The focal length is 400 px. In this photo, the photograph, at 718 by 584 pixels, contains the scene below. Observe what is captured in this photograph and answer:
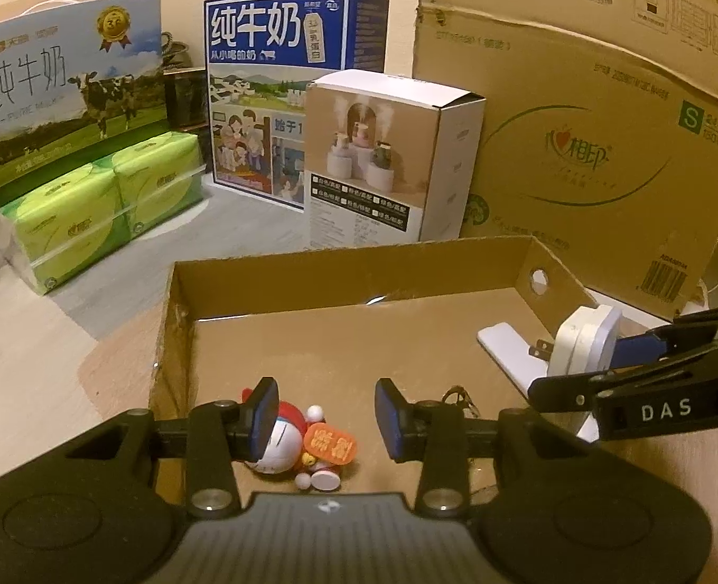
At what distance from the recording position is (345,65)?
359mm

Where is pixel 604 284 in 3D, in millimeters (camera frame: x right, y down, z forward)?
(291, -8, 401)

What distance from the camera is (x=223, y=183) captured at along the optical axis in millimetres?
530

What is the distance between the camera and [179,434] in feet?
0.29

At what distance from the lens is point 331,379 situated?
0.937 feet

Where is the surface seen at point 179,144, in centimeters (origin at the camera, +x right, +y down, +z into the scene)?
(-21.7, -18.2, 42.4)

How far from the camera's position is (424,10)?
336mm

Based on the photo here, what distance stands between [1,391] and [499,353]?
42.4 centimetres

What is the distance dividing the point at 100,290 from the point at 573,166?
50.0cm

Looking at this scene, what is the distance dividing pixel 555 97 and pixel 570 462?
376 millimetres

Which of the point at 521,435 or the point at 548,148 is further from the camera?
the point at 548,148

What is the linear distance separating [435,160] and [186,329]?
0.24m

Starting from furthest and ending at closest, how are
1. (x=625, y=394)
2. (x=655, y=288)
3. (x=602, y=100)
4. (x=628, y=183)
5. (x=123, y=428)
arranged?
(x=655, y=288) → (x=628, y=183) → (x=602, y=100) → (x=625, y=394) → (x=123, y=428)

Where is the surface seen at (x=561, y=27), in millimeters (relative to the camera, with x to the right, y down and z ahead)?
(203, -253, 281)

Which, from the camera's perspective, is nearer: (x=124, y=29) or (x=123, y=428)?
(x=123, y=428)

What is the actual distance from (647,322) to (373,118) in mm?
381

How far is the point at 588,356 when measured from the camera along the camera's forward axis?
0.548ft

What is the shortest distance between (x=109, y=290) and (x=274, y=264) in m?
0.18

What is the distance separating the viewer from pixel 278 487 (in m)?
0.21

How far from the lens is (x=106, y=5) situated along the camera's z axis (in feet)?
0.92

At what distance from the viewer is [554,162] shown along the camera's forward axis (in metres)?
0.36

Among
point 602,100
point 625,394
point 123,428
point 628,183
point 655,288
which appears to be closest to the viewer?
point 123,428
